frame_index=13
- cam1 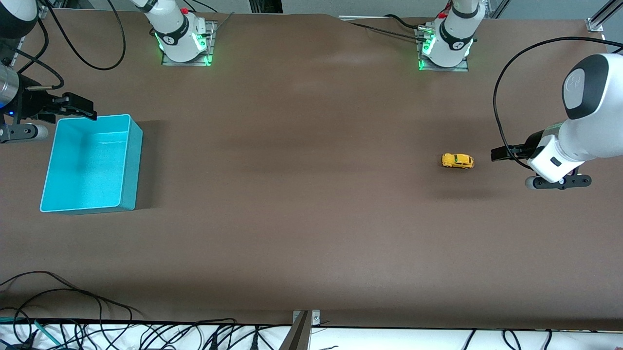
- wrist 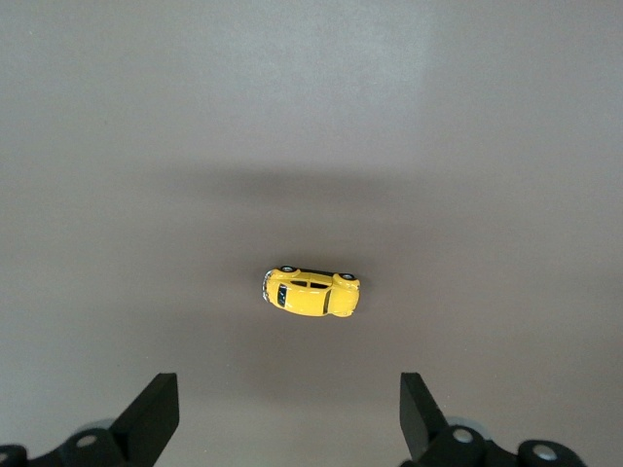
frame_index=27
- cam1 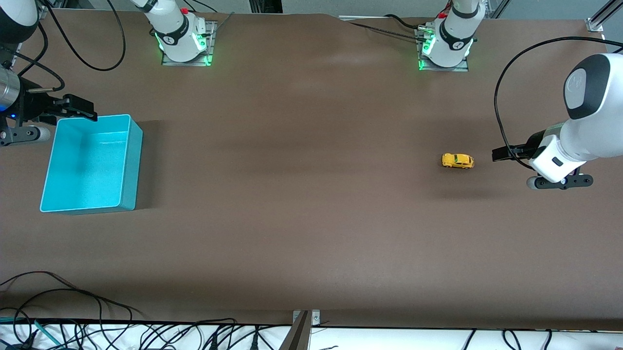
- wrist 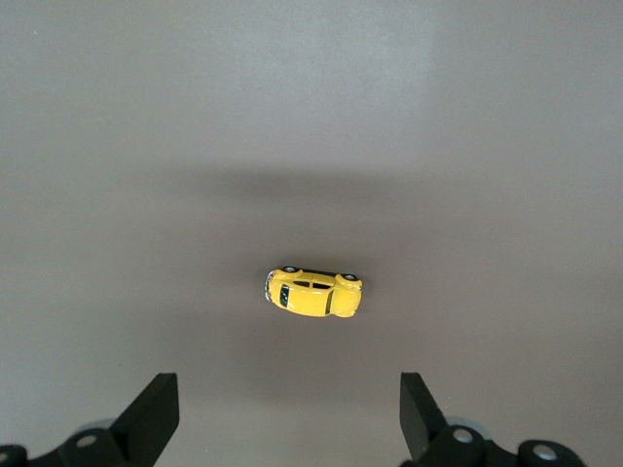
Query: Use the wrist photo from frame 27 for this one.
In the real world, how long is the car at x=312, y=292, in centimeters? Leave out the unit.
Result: 10.9
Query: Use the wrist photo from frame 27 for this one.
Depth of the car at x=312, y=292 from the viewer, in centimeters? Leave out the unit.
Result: 40.7
